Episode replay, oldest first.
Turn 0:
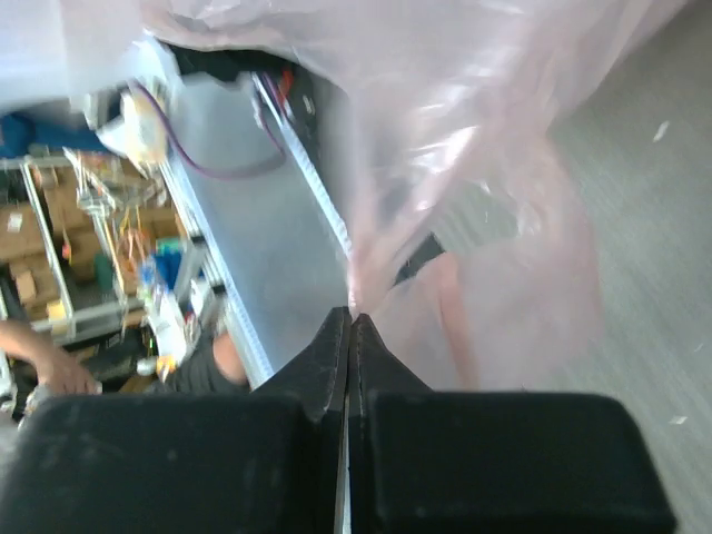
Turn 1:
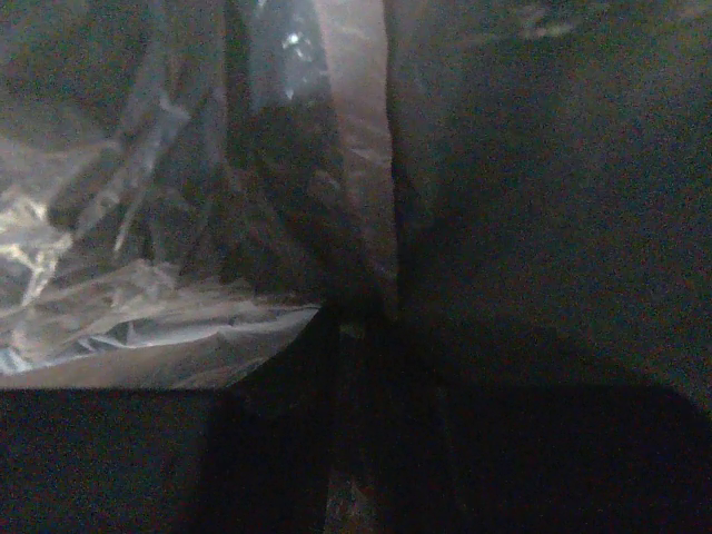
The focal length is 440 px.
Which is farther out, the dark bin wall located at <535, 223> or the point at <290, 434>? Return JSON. {"answer": "dark bin wall located at <535, 223>"}
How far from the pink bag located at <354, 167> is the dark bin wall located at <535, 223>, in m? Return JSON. {"answer_m": 0.049}
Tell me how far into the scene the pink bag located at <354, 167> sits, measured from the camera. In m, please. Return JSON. {"answer_m": 0.117}
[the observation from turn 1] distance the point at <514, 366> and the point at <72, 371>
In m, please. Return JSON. {"answer_m": 0.136}
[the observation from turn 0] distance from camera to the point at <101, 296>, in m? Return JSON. {"answer_m": 3.666}
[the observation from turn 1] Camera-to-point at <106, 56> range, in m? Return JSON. {"answer_m": 0.122}
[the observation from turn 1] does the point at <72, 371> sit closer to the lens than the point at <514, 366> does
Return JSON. {"answer": false}
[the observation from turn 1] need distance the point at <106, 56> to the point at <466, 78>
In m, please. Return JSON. {"answer_m": 0.100}
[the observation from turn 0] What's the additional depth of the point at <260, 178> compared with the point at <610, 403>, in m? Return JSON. {"answer_m": 0.611}
